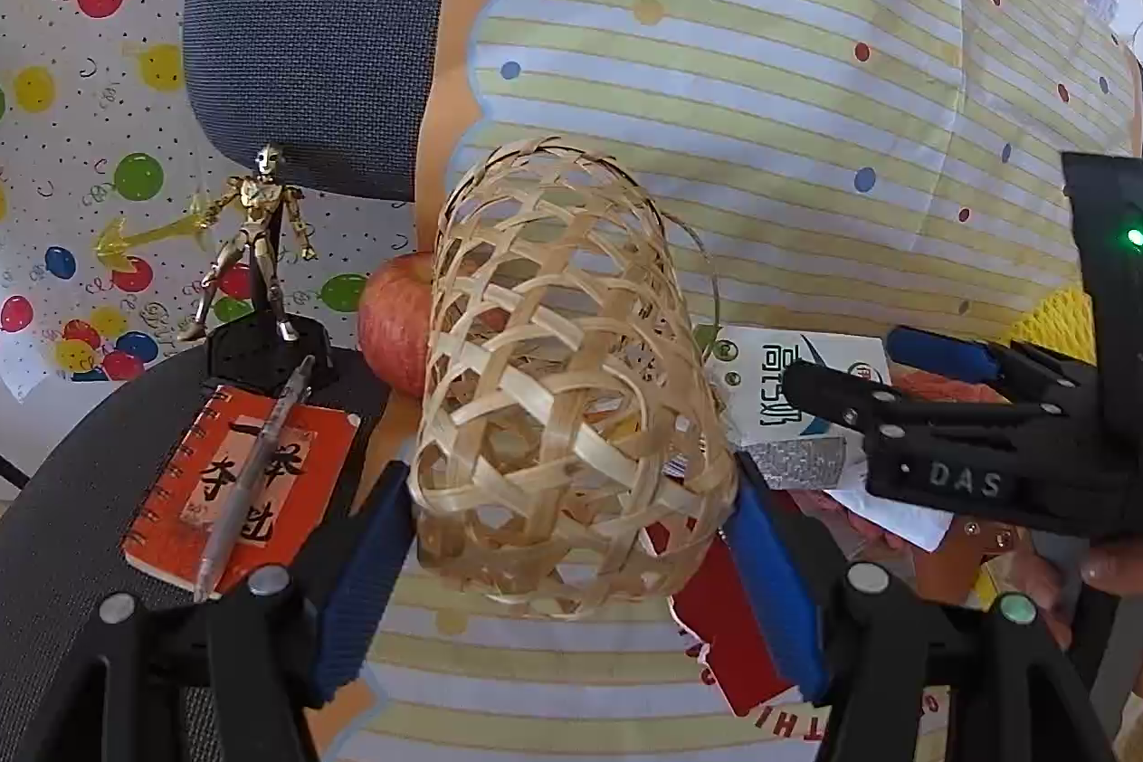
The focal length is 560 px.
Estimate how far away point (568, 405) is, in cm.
9.7
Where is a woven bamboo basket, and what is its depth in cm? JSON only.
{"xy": [569, 393], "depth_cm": 9.9}
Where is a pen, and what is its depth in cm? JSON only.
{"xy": [242, 492], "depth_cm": 18.9}
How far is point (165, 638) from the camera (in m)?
0.06
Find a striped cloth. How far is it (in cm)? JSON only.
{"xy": [750, 40], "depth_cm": 23.2}
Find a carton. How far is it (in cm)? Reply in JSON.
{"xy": [753, 404], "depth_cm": 22.7}
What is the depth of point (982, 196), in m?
0.28
